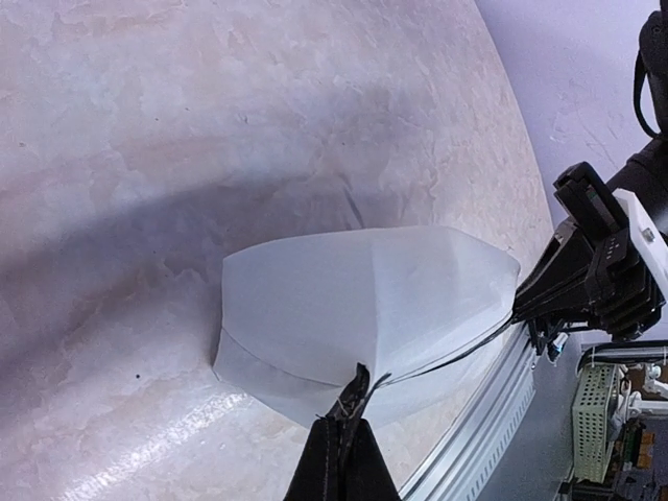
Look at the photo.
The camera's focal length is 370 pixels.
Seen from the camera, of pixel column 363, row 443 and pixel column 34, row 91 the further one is pixel column 34, row 91.
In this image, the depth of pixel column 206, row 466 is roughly 16.3 cm.
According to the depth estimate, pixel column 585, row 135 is 55.8 cm from the camera.
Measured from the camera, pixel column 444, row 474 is 29.8 cm away.
